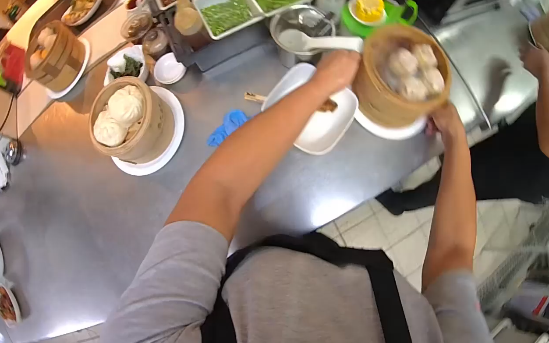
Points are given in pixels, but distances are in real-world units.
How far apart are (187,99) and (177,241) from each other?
38.1 cm

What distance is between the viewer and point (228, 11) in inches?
20.23

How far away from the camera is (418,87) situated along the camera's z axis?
1.194ft

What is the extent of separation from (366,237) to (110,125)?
1242mm

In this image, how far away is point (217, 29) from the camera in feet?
1.694

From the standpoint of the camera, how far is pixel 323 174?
0.504m

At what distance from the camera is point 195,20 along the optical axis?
1.333ft

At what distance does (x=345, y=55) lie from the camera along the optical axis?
381 mm

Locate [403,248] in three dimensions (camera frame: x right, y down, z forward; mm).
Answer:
(641, 391, 1197)

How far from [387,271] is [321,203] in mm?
259

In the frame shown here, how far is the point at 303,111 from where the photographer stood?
0.354 m

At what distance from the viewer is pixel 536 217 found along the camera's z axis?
120.2cm

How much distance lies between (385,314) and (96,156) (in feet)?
2.038

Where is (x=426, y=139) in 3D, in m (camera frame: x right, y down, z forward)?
(0.314, -0.064, 0.490)

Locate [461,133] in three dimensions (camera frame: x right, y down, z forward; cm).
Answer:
(32.9, -6.5, 38.7)

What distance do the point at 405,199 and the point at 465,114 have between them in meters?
0.801

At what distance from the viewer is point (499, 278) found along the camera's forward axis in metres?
1.153

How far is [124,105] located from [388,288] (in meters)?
0.459
